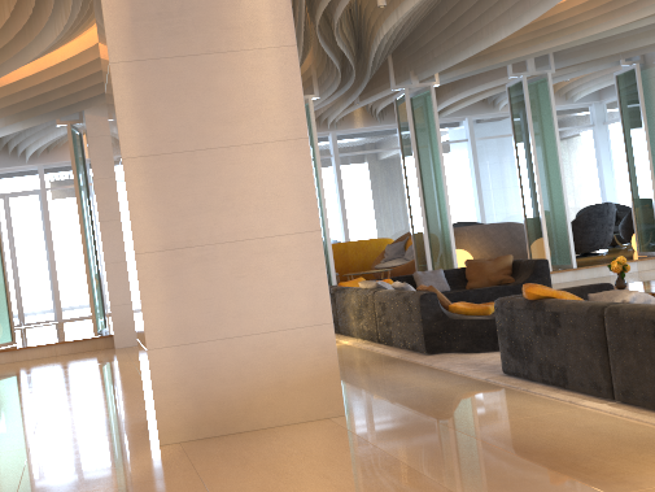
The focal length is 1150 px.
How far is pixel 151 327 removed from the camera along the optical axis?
7449 millimetres

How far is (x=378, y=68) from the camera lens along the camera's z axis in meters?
17.5

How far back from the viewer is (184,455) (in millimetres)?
6981

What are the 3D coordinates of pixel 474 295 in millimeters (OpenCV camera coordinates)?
(1819, 611, 14333)

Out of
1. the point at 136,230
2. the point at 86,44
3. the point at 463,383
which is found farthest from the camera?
the point at 86,44

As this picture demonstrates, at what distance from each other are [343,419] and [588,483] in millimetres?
2776

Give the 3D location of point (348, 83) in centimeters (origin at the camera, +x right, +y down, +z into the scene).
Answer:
(32, -255, 1808)

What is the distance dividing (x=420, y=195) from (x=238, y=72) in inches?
424

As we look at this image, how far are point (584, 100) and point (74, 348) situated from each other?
46.3ft

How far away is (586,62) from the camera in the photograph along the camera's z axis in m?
19.7

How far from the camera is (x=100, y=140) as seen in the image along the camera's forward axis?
16.8 metres

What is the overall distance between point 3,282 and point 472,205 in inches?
471

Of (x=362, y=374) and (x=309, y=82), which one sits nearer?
(x=362, y=374)

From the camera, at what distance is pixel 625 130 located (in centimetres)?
1982

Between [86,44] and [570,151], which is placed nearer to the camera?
[86,44]

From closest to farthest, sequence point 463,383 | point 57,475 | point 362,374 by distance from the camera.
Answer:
1. point 57,475
2. point 463,383
3. point 362,374

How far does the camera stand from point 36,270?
24.0 m

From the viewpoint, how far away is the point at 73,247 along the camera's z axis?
954 inches

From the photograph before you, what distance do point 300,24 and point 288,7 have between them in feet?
18.9

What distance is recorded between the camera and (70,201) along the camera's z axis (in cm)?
2422

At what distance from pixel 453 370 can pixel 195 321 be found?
8.58ft

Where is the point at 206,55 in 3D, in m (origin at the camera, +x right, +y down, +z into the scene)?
(-0.80, -1.26, 7.56)

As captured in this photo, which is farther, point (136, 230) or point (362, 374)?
point (362, 374)
